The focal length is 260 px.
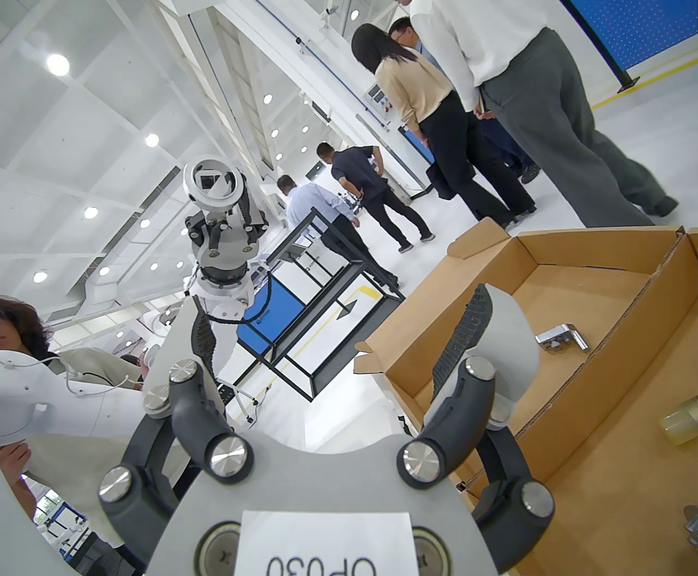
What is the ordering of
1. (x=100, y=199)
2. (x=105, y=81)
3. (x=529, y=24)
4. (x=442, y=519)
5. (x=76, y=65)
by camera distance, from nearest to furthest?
(x=442, y=519) < (x=529, y=24) < (x=76, y=65) < (x=105, y=81) < (x=100, y=199)

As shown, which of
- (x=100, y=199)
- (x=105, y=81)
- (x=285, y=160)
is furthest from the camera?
(x=285, y=160)

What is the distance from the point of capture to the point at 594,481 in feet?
0.649

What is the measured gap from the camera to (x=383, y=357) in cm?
54.6

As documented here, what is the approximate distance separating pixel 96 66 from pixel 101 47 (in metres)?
0.204

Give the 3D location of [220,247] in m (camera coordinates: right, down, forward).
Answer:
(-0.125, -0.042, 0.286)

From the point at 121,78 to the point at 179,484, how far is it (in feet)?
13.493

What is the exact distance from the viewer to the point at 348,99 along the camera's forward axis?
380.3 cm

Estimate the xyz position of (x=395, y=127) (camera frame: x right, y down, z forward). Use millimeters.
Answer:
(943, -2519, 4029)

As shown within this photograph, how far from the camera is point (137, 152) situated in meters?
3.638

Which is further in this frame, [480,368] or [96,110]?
[96,110]

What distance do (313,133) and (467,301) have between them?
6.492 metres

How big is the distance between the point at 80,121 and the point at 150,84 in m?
0.963

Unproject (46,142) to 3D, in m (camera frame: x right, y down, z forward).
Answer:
(-3.046, -1.550, 2.557)

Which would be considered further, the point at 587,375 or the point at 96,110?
the point at 96,110

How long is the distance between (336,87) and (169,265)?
464.7 centimetres

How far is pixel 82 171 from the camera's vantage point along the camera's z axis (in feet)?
10.254

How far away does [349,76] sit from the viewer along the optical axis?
147.44 inches

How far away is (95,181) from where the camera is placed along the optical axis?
338.4 centimetres

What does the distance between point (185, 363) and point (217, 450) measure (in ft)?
0.118

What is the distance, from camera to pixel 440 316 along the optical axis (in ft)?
1.389

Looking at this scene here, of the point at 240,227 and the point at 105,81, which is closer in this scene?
the point at 240,227

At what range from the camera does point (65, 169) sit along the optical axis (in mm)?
2930
